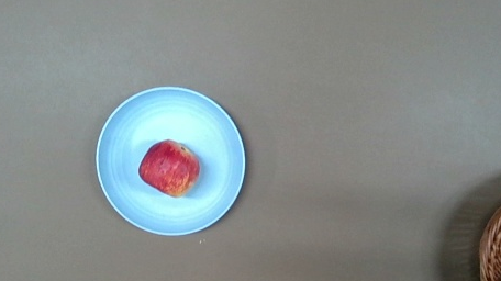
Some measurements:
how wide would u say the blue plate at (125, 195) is 0.201 metres
